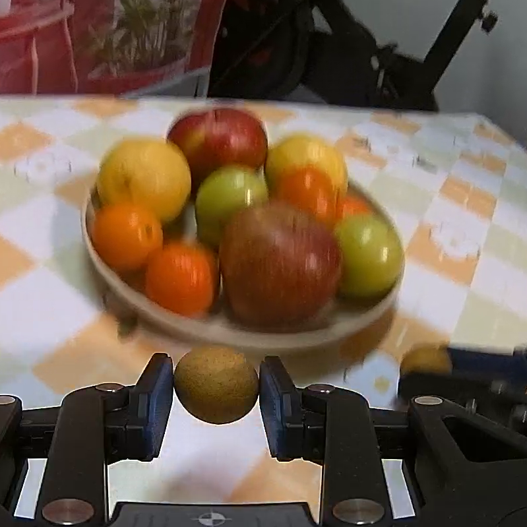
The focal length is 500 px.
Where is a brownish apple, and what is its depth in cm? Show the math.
Location: (279, 258)
Endpoints: (280, 203), (280, 328)
Span in pixels = 328 - 203 = 125 px
True span ~ 6.1 cm
Depth = focal length * true span / span in pixels = 500 * 6.1 / 125 = 24.4 cm
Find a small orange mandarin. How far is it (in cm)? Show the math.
Location: (125, 231)
Endpoints: (91, 237), (162, 237)
Span in pixels = 162 - 91 = 71 px
True span ~ 3.8 cm
Depth = focal length * true span / span in pixels = 500 * 3.8 / 71 = 26.8 cm
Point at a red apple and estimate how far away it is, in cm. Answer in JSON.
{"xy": [214, 138], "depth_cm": 30.8}
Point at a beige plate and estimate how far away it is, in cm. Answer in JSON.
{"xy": [341, 320], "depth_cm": 25.8}
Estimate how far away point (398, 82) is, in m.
1.154
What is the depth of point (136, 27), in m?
1.056
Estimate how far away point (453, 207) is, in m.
0.390
